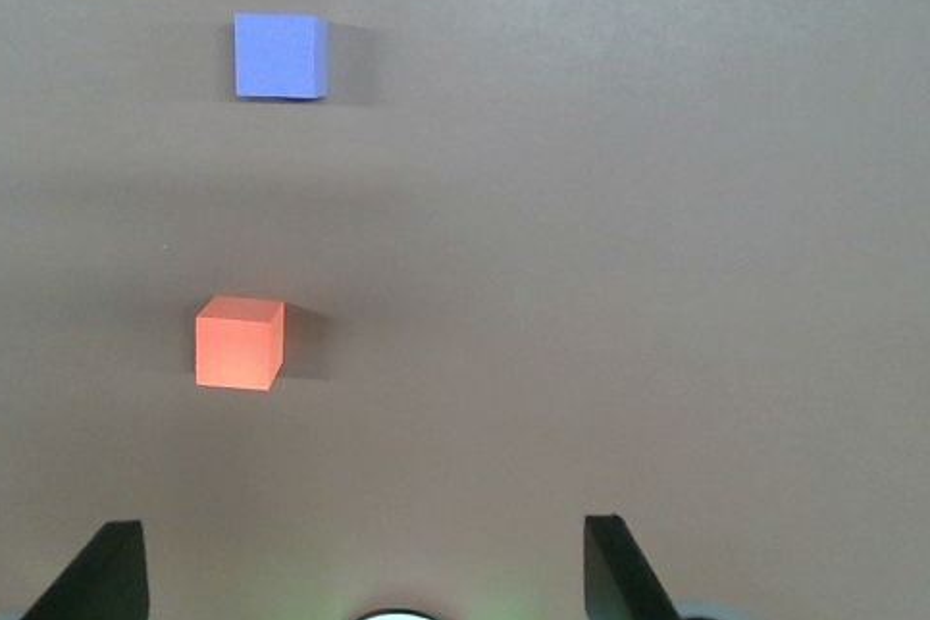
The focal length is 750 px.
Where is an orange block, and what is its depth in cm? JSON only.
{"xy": [241, 332], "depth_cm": 61.5}
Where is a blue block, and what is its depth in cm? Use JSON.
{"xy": [280, 49], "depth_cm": 55.5}
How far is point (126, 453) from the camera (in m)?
0.714
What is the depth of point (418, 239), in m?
0.647
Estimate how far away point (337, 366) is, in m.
0.680
